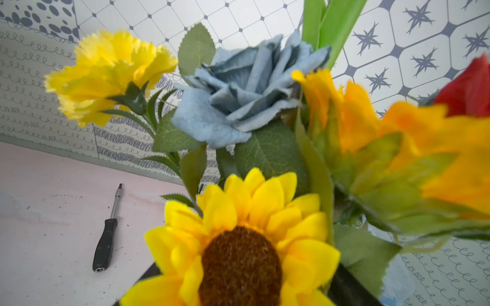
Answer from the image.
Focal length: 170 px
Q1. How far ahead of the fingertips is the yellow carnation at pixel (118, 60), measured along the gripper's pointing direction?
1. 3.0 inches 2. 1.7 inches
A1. 2. 1.7 inches

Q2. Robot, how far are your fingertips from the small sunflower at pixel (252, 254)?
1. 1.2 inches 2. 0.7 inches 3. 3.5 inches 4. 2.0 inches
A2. 1. 1.2 inches

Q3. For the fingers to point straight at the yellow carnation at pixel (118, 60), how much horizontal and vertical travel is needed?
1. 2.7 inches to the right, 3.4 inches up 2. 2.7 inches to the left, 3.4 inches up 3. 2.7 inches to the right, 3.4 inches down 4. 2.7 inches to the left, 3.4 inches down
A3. 2. 2.7 inches to the left, 3.4 inches up

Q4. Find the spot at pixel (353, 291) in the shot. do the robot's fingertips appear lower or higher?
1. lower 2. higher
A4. 2. higher

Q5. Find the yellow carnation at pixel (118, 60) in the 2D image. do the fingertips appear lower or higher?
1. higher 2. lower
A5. 2. lower

